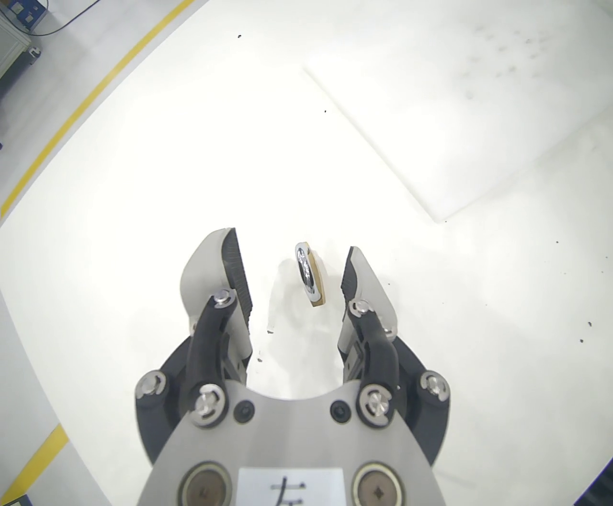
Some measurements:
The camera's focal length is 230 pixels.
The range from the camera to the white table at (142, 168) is 9.2 inches.
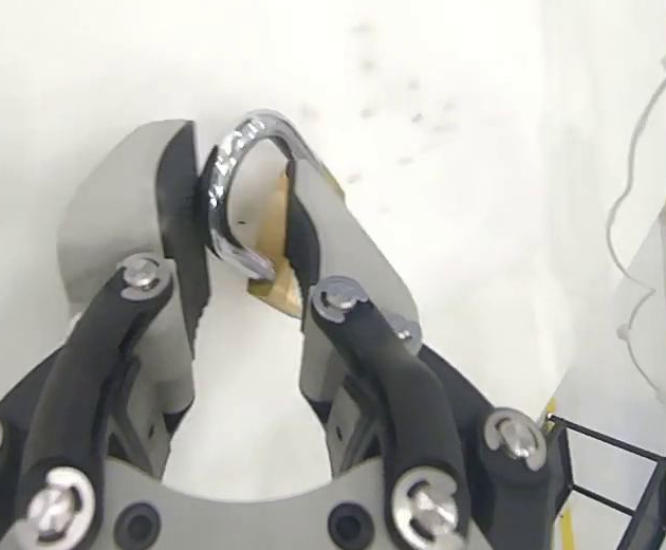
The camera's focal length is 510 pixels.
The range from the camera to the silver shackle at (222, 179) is 4.1 inches.
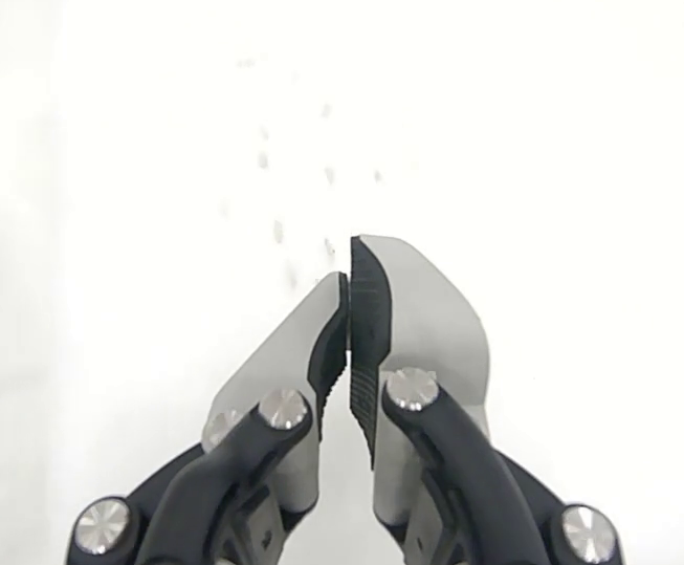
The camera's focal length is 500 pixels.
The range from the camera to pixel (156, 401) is 6.6 inches.
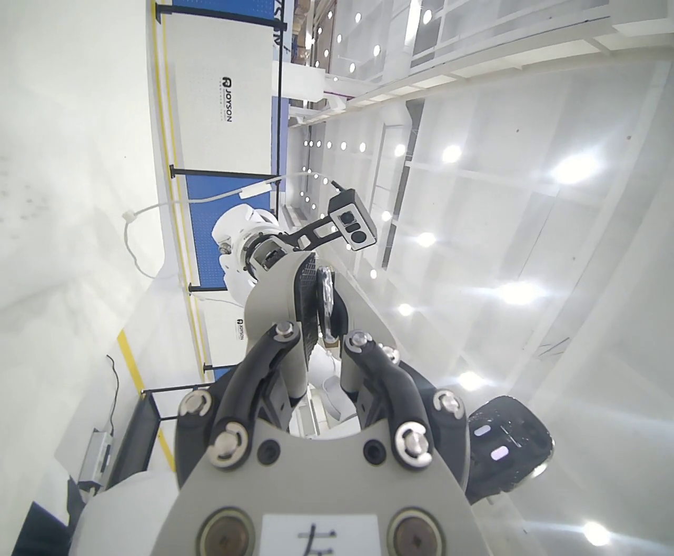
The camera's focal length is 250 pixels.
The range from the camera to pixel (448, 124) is 166.9 inches.
